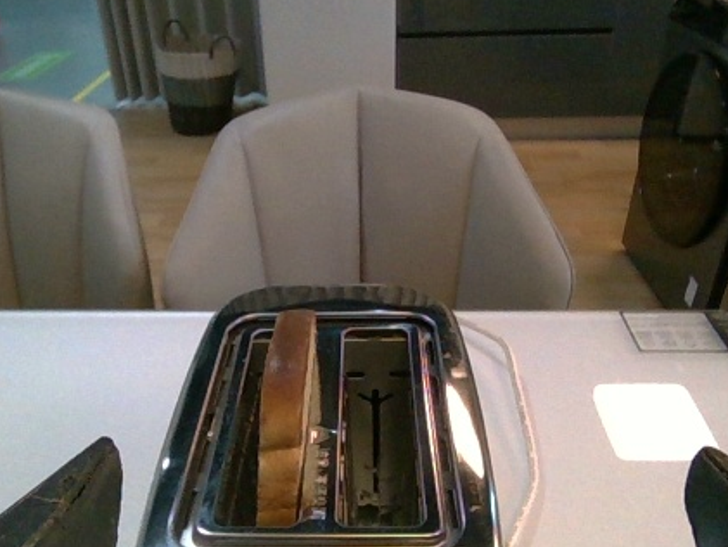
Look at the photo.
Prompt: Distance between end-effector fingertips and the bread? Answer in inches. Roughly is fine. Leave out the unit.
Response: 8

